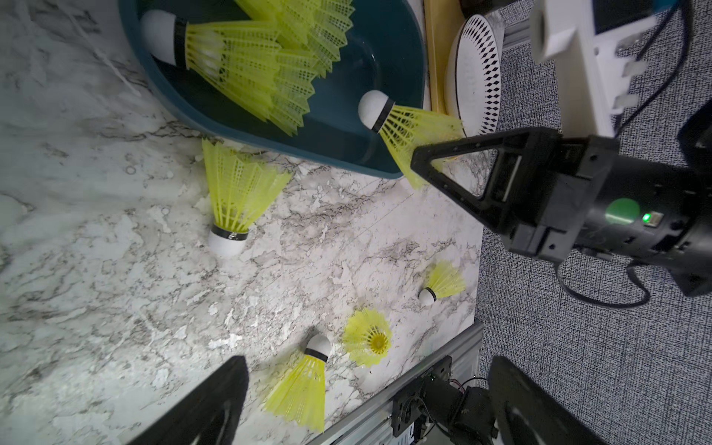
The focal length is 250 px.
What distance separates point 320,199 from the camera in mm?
272

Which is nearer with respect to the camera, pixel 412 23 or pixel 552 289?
pixel 412 23

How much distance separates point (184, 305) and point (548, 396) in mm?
227

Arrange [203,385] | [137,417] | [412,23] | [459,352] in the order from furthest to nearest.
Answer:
1. [459,352]
2. [412,23]
3. [137,417]
4. [203,385]

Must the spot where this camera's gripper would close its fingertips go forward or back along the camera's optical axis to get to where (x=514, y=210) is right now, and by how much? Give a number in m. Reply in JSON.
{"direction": "forward", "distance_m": 0.048}

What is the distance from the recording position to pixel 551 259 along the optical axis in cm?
13.2

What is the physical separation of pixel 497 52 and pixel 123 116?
570 mm

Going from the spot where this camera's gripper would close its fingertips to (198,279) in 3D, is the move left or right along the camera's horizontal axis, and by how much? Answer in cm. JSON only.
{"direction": "left", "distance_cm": 13.1}

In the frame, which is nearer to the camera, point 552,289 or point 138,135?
point 138,135

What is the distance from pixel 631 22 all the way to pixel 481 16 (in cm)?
37.2

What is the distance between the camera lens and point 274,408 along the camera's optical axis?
22.0cm

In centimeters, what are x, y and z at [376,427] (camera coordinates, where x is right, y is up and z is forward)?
(2.1, -29.2, 38.6)

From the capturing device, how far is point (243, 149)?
212mm

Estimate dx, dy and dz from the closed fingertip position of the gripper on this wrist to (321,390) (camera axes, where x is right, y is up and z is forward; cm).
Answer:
(-4.2, -10.3, 15.3)

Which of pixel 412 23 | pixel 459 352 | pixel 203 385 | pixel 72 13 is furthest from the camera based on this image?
pixel 459 352

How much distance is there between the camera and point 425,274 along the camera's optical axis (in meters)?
0.449

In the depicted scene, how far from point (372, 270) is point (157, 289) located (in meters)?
0.232

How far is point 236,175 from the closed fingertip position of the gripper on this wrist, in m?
0.137

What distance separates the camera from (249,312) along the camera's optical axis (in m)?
0.229

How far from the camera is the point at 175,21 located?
5.96 inches

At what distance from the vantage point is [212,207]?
0.199 m

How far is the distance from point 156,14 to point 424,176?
18.8 cm

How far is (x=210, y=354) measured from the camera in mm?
209

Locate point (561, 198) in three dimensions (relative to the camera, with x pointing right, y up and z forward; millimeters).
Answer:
(99, 13, 123)

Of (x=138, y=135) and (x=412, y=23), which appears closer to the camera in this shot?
(x=138, y=135)

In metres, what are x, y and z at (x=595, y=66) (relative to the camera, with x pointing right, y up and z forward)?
(0.119, 0.077, 0.127)

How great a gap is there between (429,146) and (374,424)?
397mm
